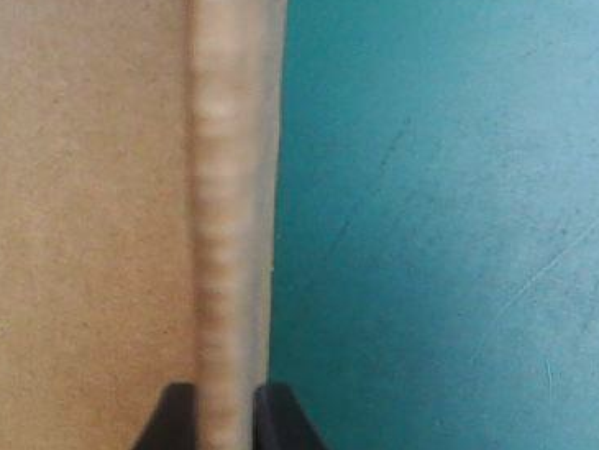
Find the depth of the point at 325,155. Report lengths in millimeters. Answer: Around 373 mm
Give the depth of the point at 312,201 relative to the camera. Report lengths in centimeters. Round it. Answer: Around 37 cm
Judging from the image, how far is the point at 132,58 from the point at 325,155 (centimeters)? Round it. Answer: Around 23 cm
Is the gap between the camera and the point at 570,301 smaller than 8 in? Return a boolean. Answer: False
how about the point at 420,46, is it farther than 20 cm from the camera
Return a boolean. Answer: True
